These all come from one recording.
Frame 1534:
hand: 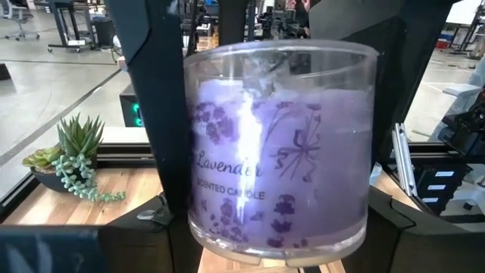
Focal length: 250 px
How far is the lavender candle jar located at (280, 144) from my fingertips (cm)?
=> 6.4
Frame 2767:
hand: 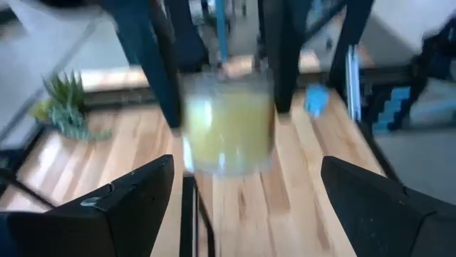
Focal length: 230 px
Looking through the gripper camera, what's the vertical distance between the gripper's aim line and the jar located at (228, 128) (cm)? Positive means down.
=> -2.1
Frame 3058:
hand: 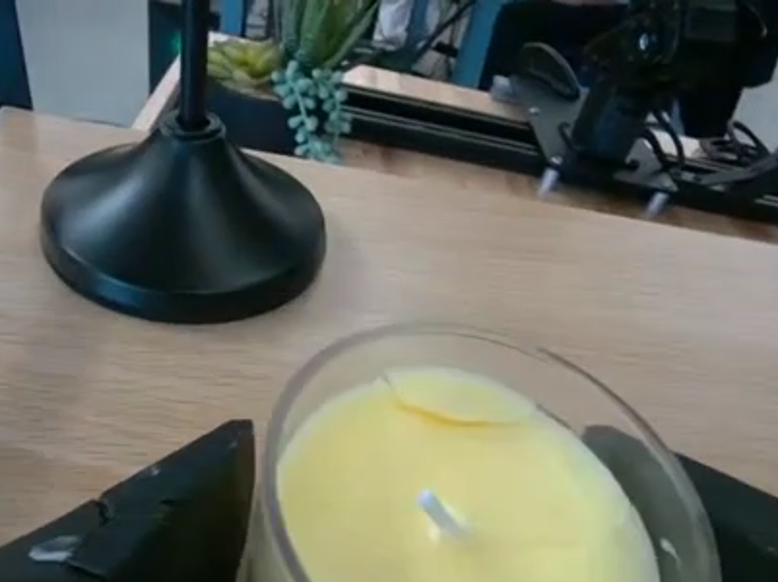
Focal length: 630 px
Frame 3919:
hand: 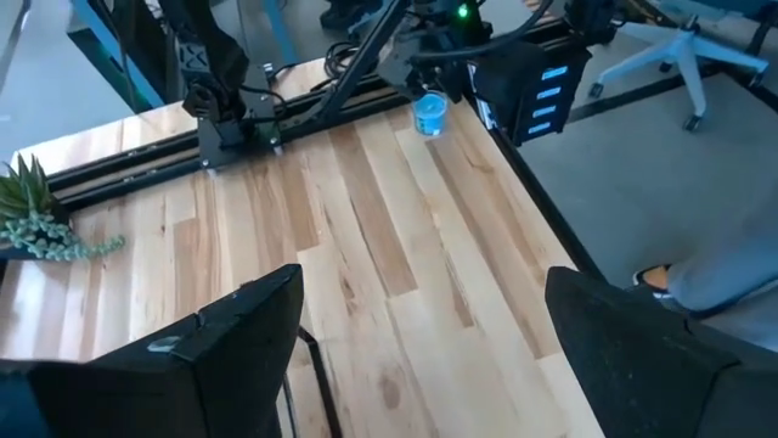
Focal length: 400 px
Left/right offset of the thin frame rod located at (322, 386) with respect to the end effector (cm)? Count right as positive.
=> -8.5
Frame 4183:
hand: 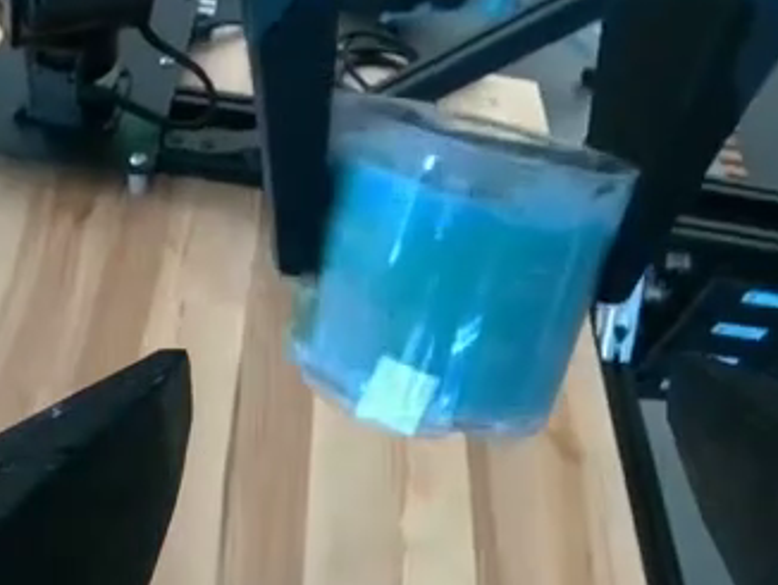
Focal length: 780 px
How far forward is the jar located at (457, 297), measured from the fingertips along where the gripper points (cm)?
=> 0.5
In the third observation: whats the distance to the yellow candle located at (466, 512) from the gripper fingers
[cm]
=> 3.1
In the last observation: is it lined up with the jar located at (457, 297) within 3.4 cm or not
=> yes
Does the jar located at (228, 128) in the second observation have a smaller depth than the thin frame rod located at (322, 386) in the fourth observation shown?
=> yes
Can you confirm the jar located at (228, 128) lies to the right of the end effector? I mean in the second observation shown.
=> no
